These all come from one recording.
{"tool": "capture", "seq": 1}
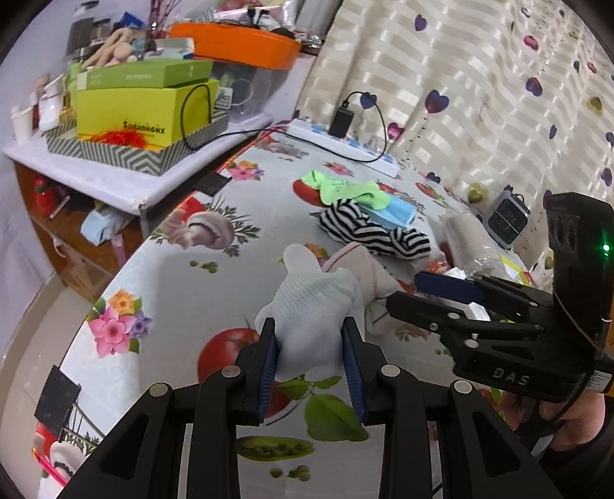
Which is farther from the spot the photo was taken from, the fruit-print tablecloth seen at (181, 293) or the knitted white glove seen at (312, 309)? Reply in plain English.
I'd go with the fruit-print tablecloth.
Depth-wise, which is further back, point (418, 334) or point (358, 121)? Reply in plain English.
Point (358, 121) lies farther out.
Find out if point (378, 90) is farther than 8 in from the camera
yes
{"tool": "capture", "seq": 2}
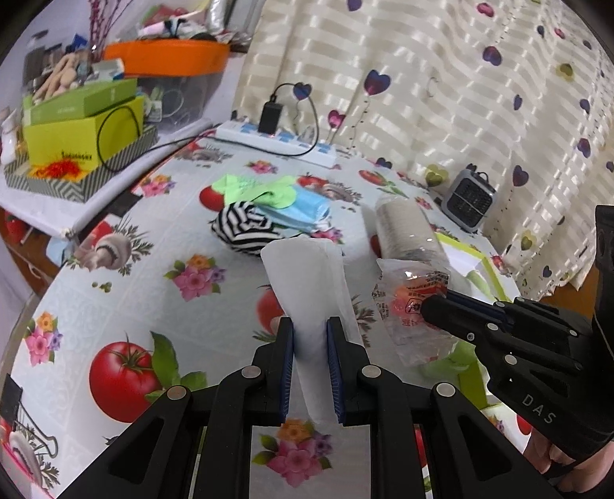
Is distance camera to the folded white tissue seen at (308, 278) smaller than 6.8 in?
yes
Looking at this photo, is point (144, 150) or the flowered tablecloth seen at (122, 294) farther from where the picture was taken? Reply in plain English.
Point (144, 150), it's more distant.
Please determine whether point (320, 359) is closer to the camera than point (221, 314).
yes
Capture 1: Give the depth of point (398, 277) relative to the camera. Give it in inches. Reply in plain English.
The camera is 10.4 in from point (398, 277).
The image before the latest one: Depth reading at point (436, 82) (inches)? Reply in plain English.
Estimated at 16.6 in.
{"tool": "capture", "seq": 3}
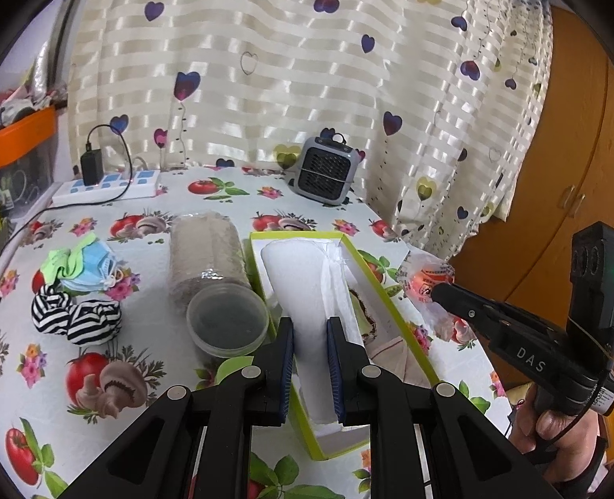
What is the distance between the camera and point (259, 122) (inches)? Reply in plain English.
The camera is 19.6 in from point (259, 122).
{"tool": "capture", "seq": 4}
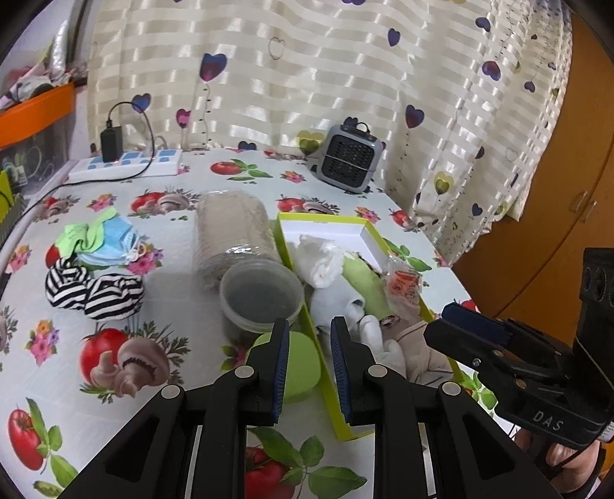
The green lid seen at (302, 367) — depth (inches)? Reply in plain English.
Looks like 6.1 in.
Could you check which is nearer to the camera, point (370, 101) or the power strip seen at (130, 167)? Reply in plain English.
The power strip seen at (130, 167) sits closer.
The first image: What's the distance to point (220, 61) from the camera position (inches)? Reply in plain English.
It's roughly 14.0 in from the lens.
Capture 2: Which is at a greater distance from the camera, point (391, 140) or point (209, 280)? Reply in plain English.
Point (391, 140) is the farther one.
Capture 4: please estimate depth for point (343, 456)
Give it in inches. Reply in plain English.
Somewhere near 6.0 in.
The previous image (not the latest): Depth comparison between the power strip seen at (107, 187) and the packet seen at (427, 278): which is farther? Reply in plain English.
the power strip
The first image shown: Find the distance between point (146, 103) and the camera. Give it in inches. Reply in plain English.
Point (146, 103) sits about 10.1 in away.
